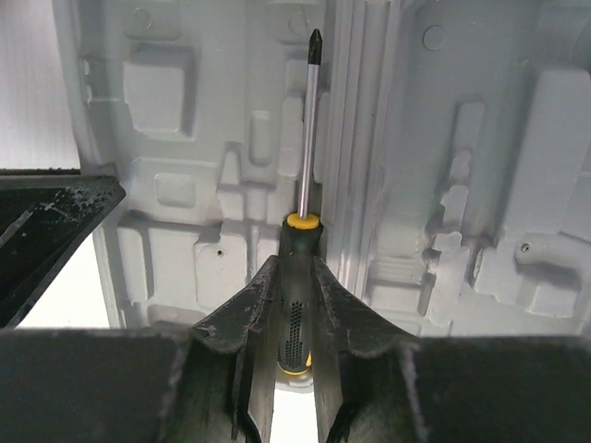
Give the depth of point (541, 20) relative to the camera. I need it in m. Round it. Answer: Maybe 0.13 meters.
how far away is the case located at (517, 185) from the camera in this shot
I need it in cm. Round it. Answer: It's roughly 15 centimeters from the lens.
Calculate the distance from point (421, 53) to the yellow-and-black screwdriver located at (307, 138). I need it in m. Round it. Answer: About 0.05 meters apart.
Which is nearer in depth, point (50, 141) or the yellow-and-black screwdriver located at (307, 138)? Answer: The yellow-and-black screwdriver located at (307, 138) is closer.
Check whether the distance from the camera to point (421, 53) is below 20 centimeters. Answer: yes
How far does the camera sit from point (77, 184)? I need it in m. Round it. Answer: The camera is 0.15 meters from point (77, 184).
